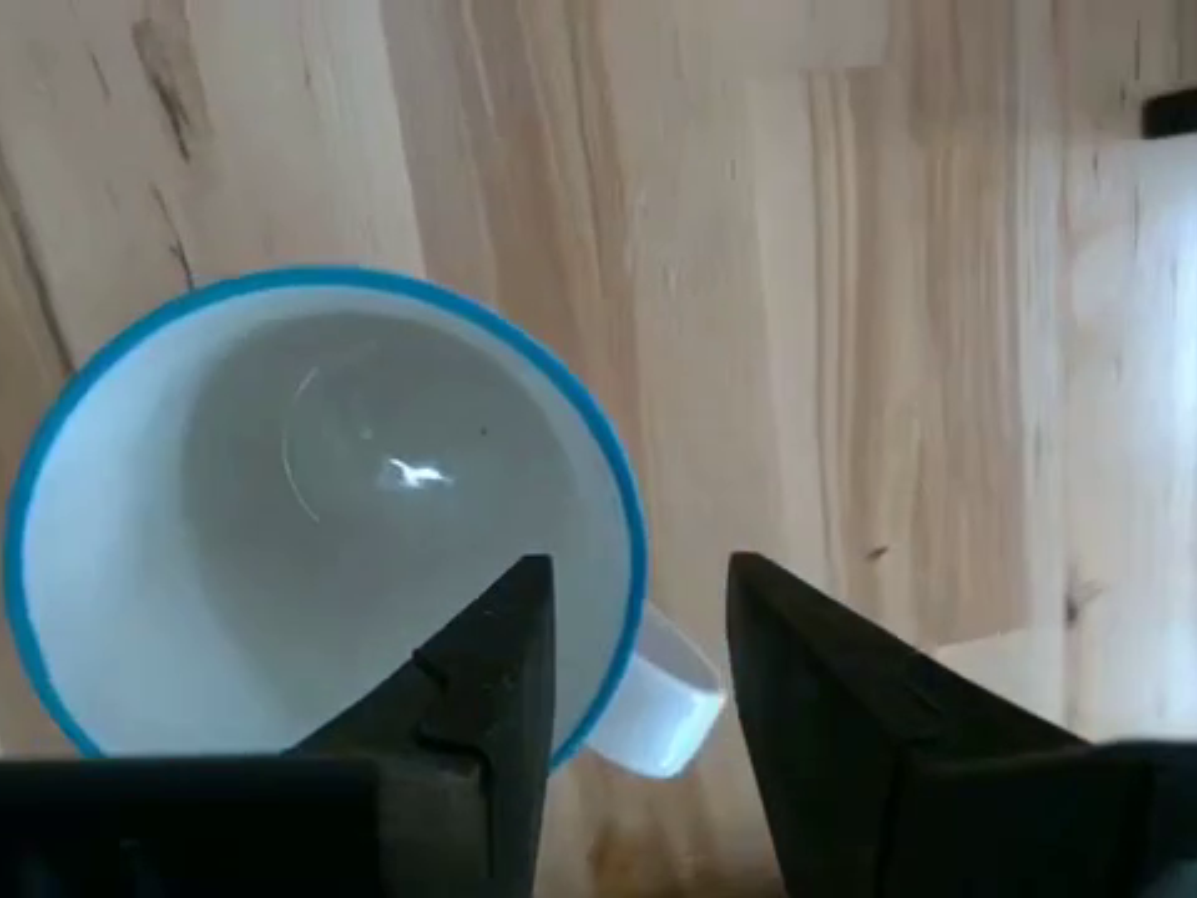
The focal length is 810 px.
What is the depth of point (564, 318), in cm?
21.4
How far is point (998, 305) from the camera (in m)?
0.231
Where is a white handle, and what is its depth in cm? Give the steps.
Pixel: (662, 714)
Edges: (634, 772), (691, 641)
Size in pixels = sqrt((691 - 634)^2 + (772 - 641)^2) = 143 px
Real size: about 2.4 cm
Depth = focal length * real size / size in pixels = 810 * 2.4 / 143 = 13.6 cm
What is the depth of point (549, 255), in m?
0.210
